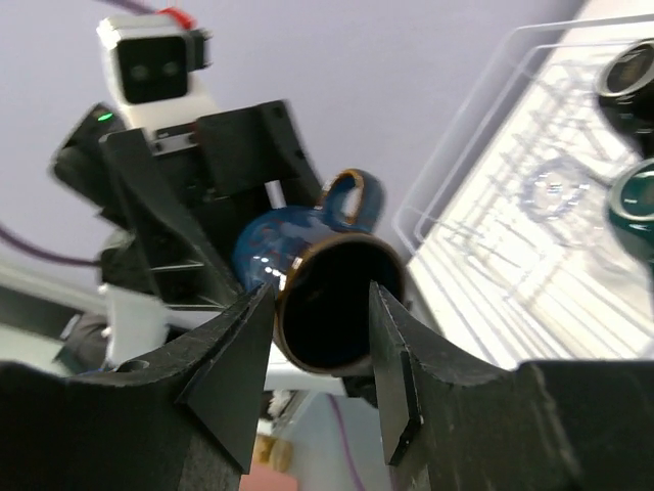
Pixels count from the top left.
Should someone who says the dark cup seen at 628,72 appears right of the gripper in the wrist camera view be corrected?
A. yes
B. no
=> B
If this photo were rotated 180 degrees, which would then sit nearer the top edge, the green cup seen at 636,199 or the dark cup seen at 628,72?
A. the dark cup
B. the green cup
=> B
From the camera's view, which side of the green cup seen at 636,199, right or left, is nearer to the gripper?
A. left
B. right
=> A
